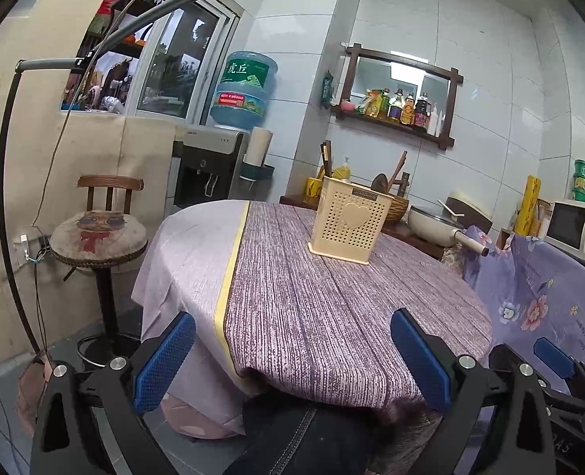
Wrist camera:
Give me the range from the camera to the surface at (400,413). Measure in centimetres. About 20.2 centimetres.
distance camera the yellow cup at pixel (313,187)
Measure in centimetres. About 135.9 centimetres.
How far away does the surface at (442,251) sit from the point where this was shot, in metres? About 0.910 metres.
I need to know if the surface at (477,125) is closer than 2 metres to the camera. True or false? True.
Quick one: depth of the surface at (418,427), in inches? About 8.7 inches.
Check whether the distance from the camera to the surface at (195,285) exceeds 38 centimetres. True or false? False.
